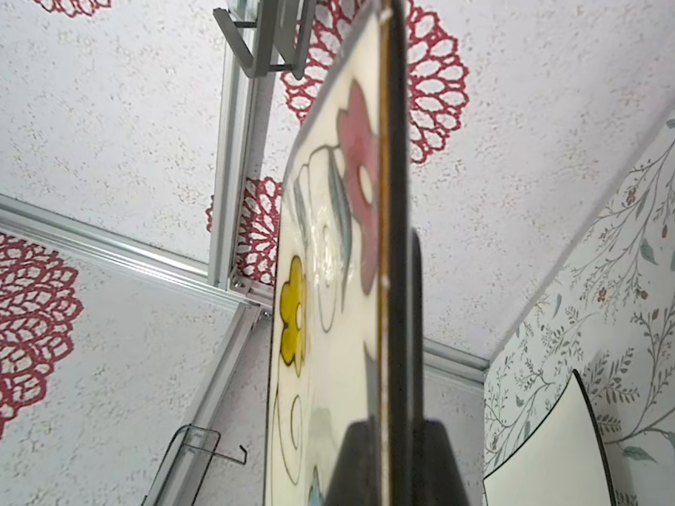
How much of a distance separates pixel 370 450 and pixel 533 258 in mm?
600

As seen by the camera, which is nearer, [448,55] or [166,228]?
[448,55]

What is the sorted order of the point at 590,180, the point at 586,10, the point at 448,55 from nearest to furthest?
the point at 586,10
the point at 448,55
the point at 590,180

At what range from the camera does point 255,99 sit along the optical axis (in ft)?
1.841

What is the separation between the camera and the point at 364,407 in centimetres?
9.5

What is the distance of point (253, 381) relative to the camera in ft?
2.414

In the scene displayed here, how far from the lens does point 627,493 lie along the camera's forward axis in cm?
37.0

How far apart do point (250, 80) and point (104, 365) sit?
0.413m

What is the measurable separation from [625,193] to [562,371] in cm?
18.2

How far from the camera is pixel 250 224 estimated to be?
0.718 meters

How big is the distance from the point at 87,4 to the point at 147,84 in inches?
3.82

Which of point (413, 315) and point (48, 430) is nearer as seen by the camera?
point (413, 315)

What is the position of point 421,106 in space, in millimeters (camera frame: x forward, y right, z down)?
(528, 95, -153)

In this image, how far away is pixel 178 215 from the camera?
29.35 inches

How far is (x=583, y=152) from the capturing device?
20.17 inches

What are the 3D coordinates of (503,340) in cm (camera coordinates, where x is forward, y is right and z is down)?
(75.0, 25.2, 11.9)

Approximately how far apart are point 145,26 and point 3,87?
0.780 ft

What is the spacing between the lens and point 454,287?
0.705 m

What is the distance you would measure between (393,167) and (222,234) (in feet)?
2.123

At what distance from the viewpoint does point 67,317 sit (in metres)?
0.747

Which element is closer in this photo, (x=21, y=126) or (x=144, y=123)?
(x=144, y=123)

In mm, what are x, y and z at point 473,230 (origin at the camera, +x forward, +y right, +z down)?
(627, 176, -29)

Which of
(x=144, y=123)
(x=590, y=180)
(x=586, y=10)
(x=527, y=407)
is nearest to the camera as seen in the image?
(x=586, y=10)
